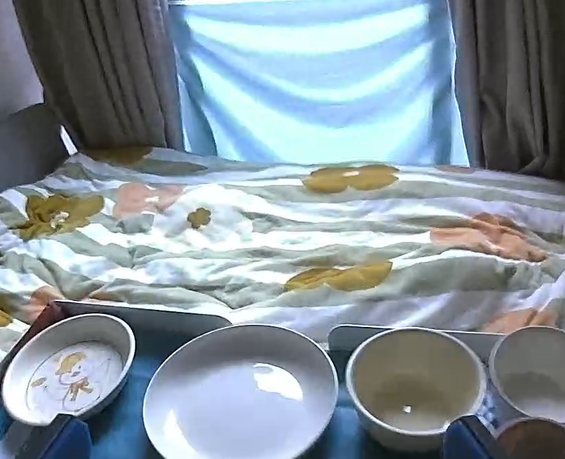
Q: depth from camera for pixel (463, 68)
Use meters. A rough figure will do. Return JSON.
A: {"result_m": 1.2}
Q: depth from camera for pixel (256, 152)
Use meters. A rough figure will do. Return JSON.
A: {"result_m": 1.6}
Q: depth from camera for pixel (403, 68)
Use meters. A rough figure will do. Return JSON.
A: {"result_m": 1.4}
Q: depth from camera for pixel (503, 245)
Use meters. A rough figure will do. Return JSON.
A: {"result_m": 0.8}
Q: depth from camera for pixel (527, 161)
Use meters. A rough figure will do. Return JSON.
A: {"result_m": 1.2}
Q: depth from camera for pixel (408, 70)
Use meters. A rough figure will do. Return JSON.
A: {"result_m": 1.4}
